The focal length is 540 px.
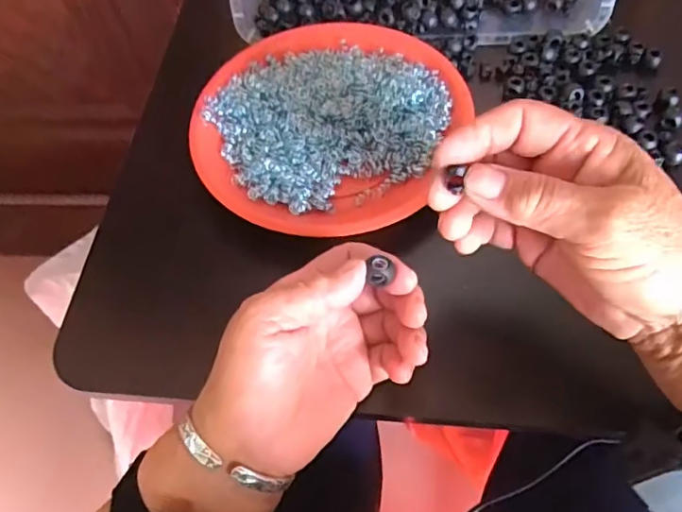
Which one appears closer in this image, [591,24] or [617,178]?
[617,178]

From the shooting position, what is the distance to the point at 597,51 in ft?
1.380

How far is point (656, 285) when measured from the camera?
0.212 meters

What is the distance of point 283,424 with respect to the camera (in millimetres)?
256

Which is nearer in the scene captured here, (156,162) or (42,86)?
(156,162)

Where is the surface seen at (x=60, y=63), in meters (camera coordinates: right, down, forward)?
(-0.489, -0.335, 0.949)

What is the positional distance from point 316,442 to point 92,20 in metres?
0.882

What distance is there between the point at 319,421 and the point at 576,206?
16.0 centimetres

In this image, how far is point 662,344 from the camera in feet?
0.765

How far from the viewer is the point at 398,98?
38.6cm

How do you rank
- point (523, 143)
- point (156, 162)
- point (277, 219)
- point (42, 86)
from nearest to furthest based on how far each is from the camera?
point (523, 143) → point (277, 219) → point (156, 162) → point (42, 86)

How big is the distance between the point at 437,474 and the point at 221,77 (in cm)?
73.1

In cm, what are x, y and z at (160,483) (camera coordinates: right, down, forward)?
(-8.2, 10.2, 24.5)

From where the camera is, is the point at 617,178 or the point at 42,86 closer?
the point at 617,178

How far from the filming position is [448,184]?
0.777 ft

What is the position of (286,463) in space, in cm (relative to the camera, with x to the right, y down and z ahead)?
(-2.6, 9.9, 26.1)

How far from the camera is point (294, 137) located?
382mm

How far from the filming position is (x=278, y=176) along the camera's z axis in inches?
14.64

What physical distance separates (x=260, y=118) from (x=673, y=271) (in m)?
0.280

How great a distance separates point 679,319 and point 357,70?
270 mm

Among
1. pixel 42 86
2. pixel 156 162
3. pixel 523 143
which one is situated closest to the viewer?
pixel 523 143

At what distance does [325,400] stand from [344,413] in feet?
0.062

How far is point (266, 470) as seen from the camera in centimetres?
25.2
